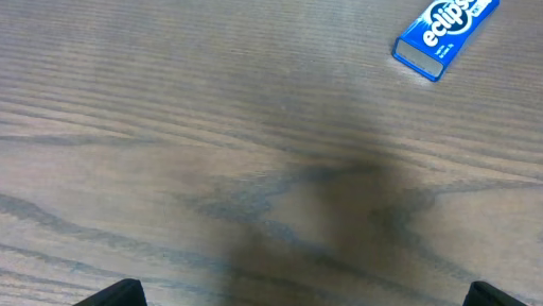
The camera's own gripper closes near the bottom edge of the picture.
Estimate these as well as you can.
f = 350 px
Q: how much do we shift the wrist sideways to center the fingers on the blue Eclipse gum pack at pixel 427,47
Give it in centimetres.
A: 8.3 cm right
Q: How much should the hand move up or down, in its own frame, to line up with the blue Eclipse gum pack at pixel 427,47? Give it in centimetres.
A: 5.0 cm up
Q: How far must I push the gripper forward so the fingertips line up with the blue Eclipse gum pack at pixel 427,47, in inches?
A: approximately 6.7 in
